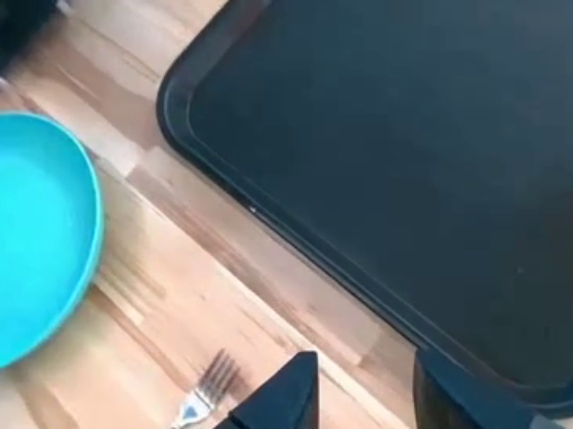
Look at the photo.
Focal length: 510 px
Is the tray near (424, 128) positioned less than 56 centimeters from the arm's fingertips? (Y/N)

Y

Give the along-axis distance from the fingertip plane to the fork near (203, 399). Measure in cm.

25.9 centimeters

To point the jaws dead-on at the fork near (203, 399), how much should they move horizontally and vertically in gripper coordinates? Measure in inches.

4.3 inches left, then 7.0 inches down

